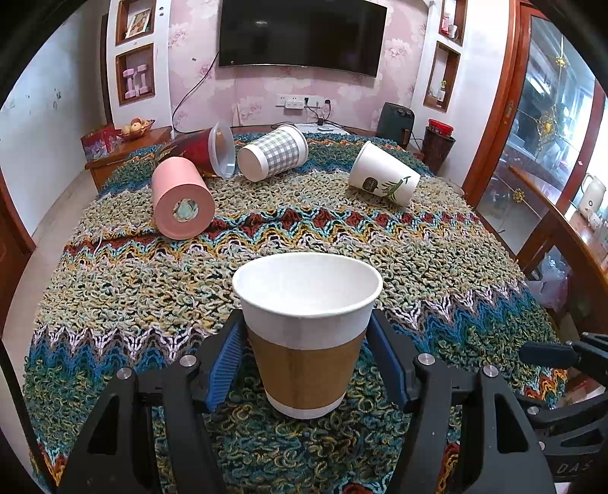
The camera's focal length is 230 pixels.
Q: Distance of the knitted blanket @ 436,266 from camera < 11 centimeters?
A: no
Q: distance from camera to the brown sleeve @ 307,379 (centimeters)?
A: 9.6
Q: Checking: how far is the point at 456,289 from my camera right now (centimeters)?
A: 21.0
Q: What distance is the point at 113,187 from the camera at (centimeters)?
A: 29.9
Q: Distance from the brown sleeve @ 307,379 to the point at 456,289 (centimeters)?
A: 19.9
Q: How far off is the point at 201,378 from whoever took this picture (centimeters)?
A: 6.7
